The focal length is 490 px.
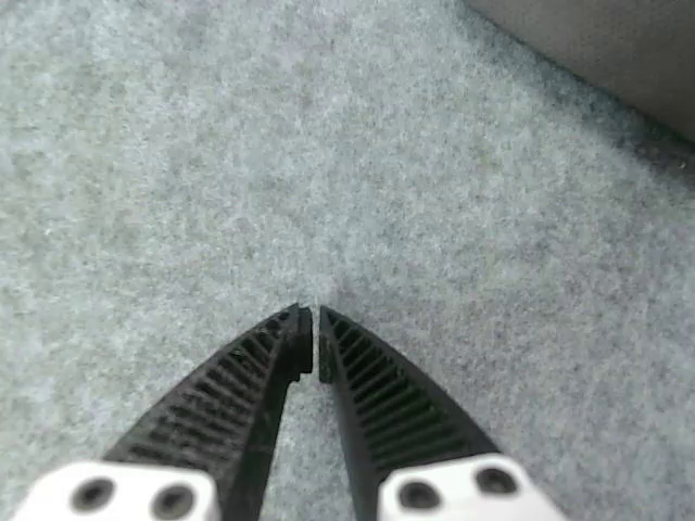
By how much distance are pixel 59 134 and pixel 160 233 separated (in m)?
0.040

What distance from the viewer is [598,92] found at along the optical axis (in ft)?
0.458

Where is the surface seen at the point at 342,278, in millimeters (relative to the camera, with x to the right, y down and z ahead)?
(0, 6, 135)

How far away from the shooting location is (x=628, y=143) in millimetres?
138

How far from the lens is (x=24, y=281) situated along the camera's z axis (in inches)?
5.26

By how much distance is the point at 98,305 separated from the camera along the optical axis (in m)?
0.136

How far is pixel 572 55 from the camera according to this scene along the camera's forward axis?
137mm

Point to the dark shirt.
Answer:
[608, 45]

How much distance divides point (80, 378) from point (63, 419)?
0.039 feet

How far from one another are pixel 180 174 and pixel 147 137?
14 mm

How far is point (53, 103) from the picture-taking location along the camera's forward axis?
0.450ft

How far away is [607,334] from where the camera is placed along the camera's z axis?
0.441 feet

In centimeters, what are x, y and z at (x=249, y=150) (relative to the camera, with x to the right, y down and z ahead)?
(-2.6, -2.9, 13.7)

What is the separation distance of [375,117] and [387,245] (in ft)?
0.118

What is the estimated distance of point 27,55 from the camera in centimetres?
13.8
